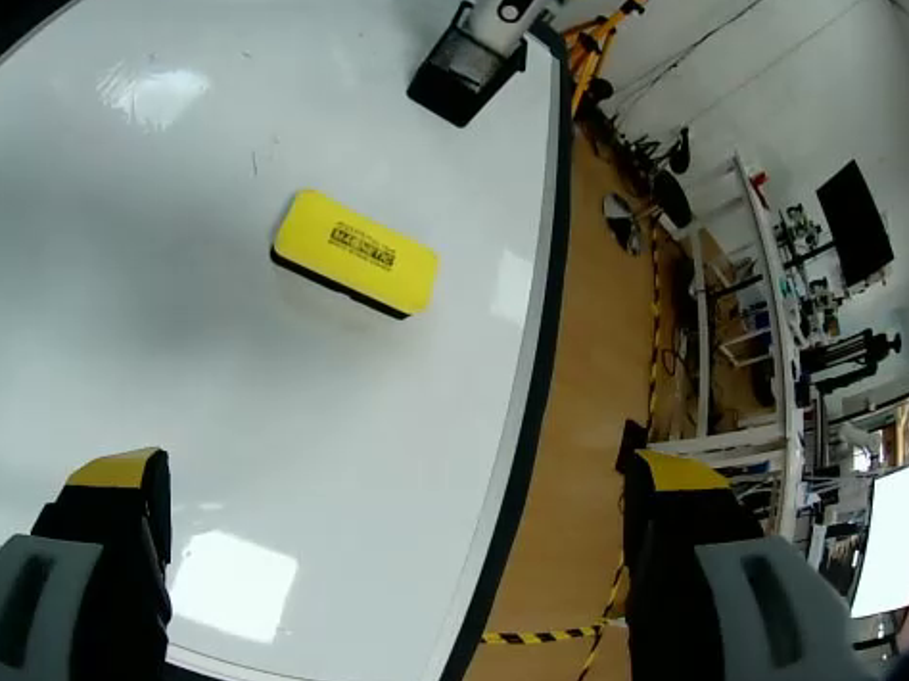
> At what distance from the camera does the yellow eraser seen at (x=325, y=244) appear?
It's 254 millimetres away.
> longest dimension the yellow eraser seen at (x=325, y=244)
Somewhere around 108 millimetres.
